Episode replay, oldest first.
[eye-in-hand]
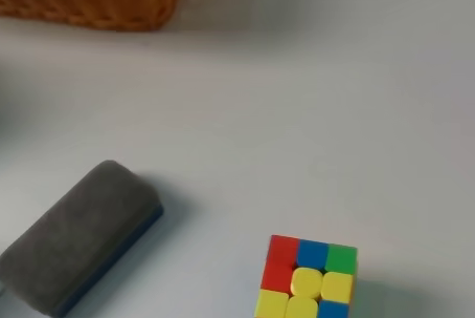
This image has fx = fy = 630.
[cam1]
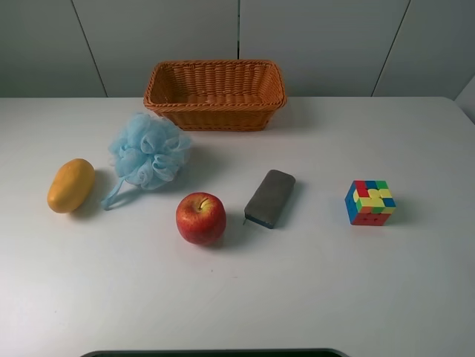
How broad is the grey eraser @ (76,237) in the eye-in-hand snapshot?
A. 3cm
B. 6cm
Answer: B
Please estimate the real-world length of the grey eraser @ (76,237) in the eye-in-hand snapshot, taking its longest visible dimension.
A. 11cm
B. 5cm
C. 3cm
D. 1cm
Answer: A
